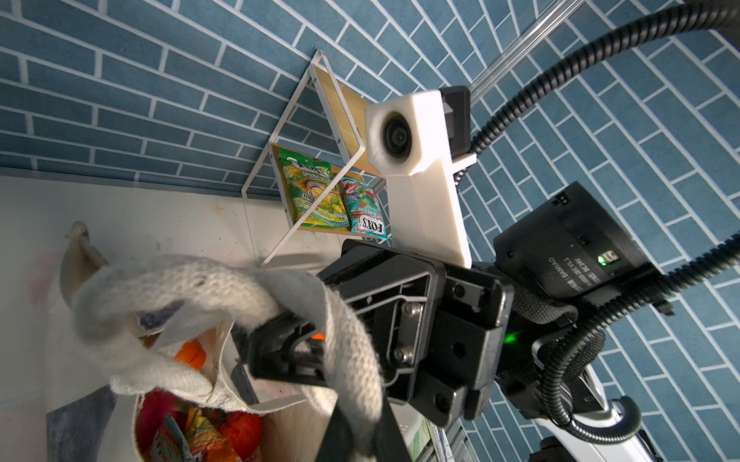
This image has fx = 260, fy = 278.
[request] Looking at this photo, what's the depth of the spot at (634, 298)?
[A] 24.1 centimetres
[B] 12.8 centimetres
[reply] B
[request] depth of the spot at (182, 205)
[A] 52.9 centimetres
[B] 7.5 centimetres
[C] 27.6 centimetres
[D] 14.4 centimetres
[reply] A
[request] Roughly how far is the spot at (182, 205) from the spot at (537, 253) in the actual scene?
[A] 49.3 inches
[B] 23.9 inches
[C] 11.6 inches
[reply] B
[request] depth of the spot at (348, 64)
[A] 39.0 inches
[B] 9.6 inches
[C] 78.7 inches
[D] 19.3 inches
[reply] D
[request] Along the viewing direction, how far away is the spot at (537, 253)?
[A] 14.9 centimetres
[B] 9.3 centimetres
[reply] A
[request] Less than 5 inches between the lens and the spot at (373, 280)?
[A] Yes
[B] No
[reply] A
